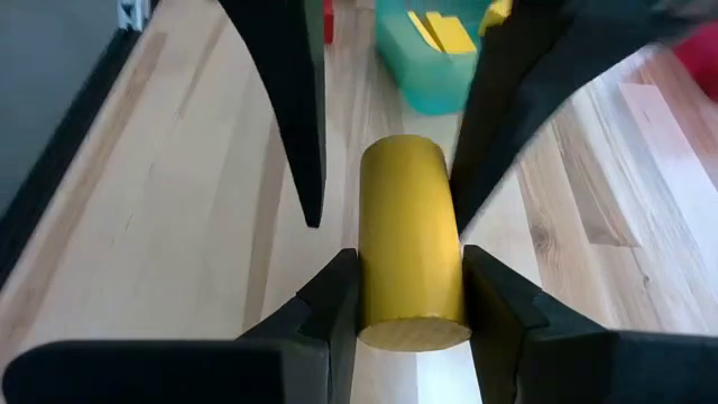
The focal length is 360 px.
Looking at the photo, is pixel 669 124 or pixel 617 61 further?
pixel 669 124

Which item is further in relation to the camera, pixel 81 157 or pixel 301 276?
pixel 81 157

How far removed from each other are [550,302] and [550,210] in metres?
0.23

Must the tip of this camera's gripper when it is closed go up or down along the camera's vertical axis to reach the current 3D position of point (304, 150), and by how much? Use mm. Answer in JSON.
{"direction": "up", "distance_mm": 34}

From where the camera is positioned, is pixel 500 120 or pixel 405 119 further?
pixel 405 119

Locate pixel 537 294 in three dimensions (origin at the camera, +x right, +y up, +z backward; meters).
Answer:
(0.036, -0.019, -0.075)

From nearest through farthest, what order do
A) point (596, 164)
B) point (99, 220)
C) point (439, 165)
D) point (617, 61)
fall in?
point (617, 61) < point (439, 165) < point (99, 220) < point (596, 164)

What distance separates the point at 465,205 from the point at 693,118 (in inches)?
14.94

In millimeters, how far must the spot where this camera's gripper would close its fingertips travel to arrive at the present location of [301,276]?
126

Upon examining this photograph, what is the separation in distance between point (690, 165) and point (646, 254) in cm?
11.8

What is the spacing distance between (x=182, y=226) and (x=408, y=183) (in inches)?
7.11

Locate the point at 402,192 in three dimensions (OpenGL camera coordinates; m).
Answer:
(0.011, 0.003, -0.103)

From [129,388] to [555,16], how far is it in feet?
0.34

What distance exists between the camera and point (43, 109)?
26.2 cm

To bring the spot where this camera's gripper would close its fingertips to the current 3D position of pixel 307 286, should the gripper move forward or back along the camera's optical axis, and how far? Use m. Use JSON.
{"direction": "back", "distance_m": 0.030}

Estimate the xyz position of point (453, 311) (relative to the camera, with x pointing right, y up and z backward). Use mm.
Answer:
(21, -25, -86)

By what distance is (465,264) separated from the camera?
0.10 m

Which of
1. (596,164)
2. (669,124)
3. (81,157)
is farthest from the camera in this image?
(669,124)

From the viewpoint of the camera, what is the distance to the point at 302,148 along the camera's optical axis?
0.343ft

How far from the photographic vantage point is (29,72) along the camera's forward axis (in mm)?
281

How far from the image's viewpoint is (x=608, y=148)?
0.31 metres

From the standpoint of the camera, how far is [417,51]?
288 mm

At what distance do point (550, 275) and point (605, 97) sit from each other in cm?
21.4

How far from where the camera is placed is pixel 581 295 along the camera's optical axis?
23.7 cm

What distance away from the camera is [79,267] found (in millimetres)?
209

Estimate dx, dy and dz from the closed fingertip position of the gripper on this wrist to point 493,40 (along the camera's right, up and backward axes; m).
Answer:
(0.029, 0.069, -0.002)

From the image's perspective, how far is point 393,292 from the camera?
0.287 feet
